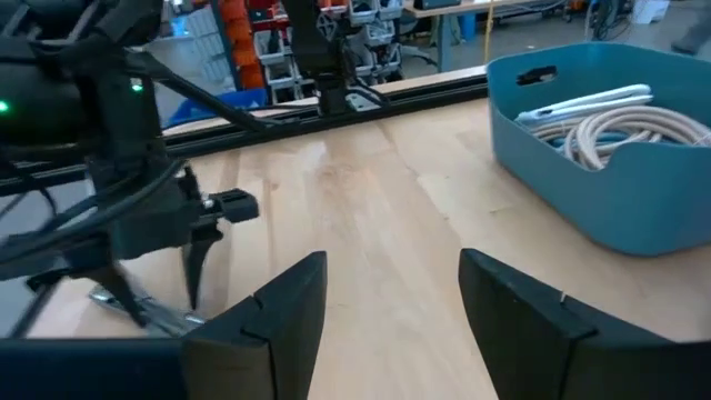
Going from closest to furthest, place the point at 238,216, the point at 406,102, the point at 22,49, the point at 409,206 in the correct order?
the point at 22,49 → the point at 238,216 → the point at 409,206 → the point at 406,102

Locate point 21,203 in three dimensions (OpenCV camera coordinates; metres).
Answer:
(-0.533, 0.000, 0.563)

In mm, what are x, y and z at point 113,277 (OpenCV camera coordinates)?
(-193, 58, 282)

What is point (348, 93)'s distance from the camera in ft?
2.065

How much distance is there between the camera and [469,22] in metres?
3.809

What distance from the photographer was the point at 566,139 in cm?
38.8

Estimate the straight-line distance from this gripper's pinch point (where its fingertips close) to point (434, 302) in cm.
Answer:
21.3

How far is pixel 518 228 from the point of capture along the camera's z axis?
1.205ft

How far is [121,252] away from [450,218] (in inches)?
12.07

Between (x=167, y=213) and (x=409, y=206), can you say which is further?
(x=409, y=206)

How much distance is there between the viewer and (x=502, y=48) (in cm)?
370.4

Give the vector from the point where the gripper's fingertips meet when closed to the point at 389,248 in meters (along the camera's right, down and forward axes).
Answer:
(0.023, 0.028, 0.263)

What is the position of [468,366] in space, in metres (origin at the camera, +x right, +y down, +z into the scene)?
(0.079, 0.116, 0.254)

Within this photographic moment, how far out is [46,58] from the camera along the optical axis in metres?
0.207

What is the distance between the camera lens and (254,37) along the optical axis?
232.7 centimetres

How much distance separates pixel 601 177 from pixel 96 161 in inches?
15.31

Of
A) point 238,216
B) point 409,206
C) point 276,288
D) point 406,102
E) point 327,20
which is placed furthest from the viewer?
point 406,102

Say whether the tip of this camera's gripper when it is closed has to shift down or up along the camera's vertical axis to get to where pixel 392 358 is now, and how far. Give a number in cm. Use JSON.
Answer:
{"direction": "down", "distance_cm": 9.7}

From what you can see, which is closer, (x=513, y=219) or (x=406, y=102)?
(x=513, y=219)

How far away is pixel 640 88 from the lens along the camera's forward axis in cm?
37.4

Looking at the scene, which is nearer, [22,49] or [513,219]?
[22,49]

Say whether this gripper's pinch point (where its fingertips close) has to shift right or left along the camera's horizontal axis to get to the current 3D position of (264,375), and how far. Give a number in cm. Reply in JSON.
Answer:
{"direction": "left", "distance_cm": 2.5}

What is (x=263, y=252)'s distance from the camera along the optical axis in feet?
1.287

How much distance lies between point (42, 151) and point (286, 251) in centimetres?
22.6

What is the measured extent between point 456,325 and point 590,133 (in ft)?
0.754

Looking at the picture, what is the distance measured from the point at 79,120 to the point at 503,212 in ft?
1.249

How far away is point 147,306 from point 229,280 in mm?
75
